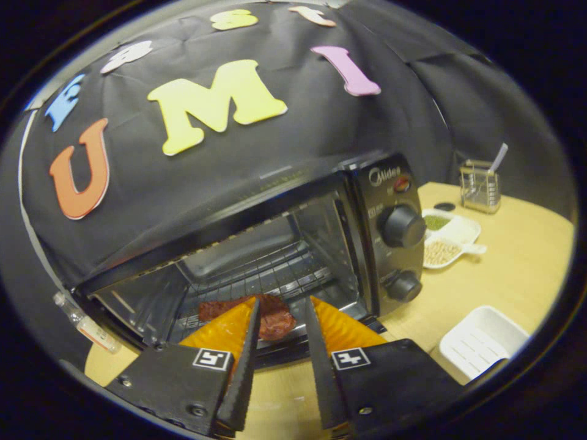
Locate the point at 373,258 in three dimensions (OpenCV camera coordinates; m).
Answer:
(0.059, 0.032, 0.135)

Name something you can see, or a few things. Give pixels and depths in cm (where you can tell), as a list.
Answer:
- wire rack (266,272)
- food (279,321): 16.9 cm
- toaster oven (279,244): 34.6 cm

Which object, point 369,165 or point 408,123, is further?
point 408,123

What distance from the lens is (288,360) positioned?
0.481 feet

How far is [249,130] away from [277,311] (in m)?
0.460

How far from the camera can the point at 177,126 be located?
0.386 meters

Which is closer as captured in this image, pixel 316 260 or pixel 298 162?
pixel 316 260

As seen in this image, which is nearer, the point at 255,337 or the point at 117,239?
the point at 255,337

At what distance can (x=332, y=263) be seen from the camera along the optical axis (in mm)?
214

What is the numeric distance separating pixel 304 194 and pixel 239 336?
0.101m

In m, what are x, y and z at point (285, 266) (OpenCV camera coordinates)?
(-0.012, 0.080, 0.290)

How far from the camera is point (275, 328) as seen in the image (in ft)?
0.531

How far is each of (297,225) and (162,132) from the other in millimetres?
444

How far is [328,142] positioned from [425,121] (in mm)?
505

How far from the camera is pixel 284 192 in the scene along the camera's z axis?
112mm

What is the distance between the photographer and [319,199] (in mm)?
117

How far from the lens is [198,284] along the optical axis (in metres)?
0.301

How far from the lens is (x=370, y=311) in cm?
16.3
